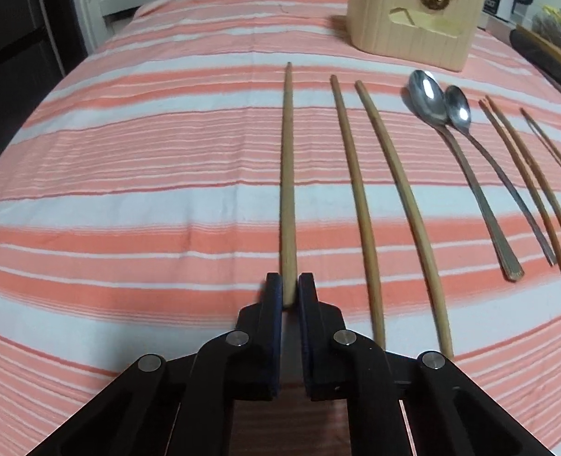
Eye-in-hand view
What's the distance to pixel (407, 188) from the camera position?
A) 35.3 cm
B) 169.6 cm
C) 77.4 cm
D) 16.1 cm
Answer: D) 16.1 cm
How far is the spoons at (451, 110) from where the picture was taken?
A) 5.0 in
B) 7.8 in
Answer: B) 7.8 in
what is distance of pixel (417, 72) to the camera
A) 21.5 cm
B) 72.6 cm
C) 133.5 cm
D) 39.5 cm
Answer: A) 21.5 cm
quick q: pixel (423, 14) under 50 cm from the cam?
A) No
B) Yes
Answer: B) Yes
